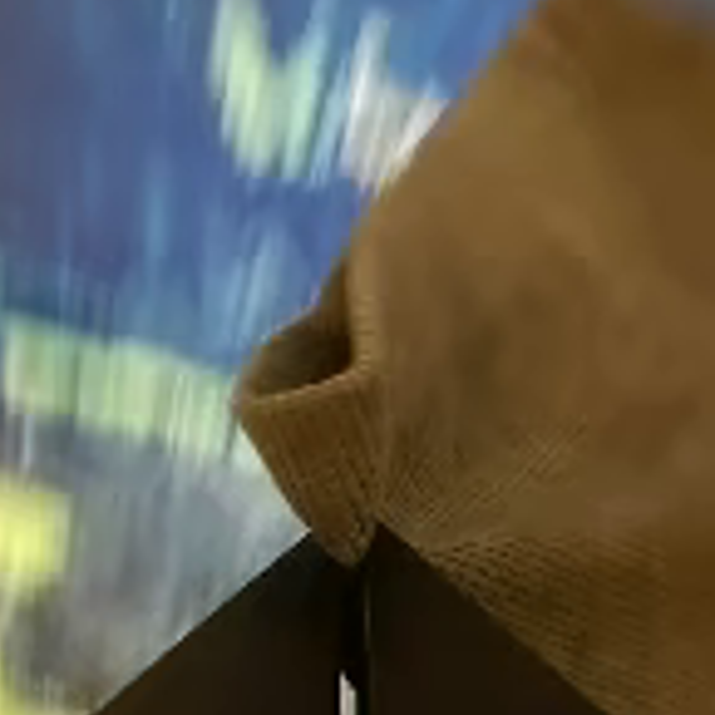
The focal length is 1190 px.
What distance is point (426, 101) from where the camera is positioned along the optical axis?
1.110 ft

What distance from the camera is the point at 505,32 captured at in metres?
0.339

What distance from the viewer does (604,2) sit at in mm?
337

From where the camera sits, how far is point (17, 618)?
32.9 centimetres

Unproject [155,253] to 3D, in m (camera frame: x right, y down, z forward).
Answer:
(-0.058, -0.030, 0.340)

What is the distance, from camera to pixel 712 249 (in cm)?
33.1

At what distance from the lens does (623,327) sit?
32.4cm

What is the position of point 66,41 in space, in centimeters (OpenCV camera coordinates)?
(-8.7, -9.5, 35.3)

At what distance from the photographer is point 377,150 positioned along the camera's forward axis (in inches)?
13.29

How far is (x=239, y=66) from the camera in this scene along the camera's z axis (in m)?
0.346

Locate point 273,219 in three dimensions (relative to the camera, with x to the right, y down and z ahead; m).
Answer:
(-0.024, -0.039, 0.338)

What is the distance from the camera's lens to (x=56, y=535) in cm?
33.0

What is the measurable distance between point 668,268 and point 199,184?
0.134 metres

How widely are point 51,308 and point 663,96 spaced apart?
18.4cm

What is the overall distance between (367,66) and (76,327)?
0.370 ft

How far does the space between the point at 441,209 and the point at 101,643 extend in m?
0.152

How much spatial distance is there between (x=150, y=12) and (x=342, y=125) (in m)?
0.069

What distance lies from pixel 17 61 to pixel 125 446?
122 mm
